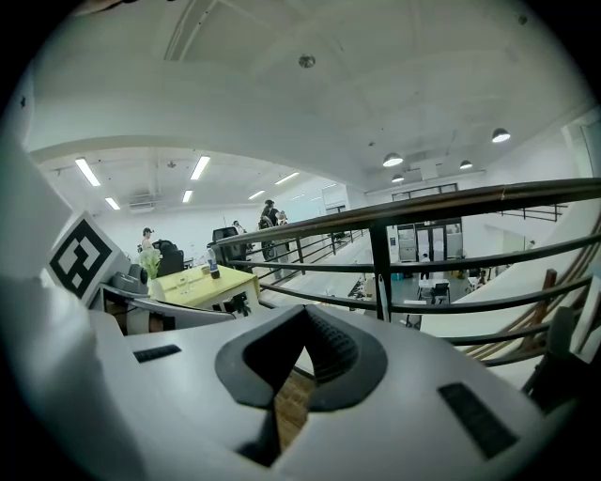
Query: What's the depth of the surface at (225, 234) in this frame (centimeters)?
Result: 171.7 centimeters.
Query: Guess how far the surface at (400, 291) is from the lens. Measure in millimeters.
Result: Roughly 4718 millimeters from the viewpoint.
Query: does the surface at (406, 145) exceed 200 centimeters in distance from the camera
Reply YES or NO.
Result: YES.
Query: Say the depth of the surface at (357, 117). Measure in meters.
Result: Maybe 2.523 meters.
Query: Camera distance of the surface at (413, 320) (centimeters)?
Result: Approximately 307.8 centimeters.
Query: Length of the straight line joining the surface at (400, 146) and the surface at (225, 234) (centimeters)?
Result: Just about 512.5 centimeters.
